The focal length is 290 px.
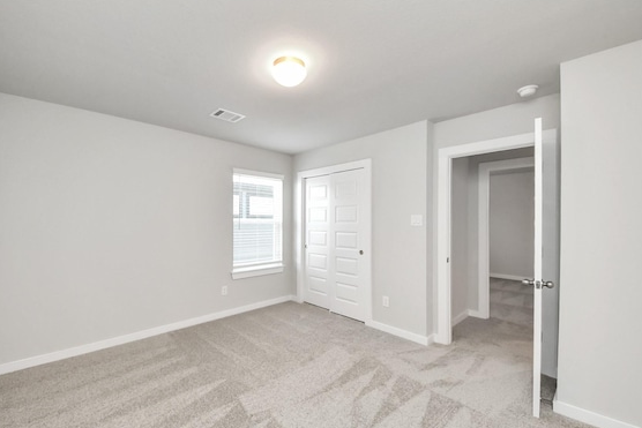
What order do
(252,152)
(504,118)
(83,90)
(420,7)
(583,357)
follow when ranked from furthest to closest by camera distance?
(252,152) → (504,118) → (83,90) → (583,357) → (420,7)

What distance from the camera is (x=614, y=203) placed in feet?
6.29

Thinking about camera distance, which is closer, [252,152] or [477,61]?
[477,61]

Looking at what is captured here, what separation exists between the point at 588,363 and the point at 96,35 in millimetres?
3771

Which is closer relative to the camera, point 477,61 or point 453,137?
point 477,61

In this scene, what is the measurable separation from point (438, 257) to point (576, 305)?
4.29 ft

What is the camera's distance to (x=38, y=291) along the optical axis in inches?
99.2

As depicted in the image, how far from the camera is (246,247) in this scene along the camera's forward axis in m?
4.23

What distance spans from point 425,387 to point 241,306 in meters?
2.67

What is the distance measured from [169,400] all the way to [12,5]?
2.59 metres

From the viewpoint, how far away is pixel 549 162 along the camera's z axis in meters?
2.54

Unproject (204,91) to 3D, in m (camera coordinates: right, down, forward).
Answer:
(-1.01, -1.05, 2.45)

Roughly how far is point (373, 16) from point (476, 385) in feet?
8.97

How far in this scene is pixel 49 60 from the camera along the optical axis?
1.94 metres

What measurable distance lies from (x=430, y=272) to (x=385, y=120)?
176 cm

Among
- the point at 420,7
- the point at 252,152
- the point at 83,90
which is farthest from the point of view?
the point at 252,152

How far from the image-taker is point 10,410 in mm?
1878

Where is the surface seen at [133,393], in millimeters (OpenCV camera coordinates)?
(-1448, 1386, 2105)

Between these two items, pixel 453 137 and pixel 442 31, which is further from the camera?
pixel 453 137

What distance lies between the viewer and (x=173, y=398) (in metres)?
2.06

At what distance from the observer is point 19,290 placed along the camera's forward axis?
7.97ft

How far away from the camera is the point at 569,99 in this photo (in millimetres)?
2089

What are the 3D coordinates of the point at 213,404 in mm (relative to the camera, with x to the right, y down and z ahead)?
(-786, 1378, 2004)
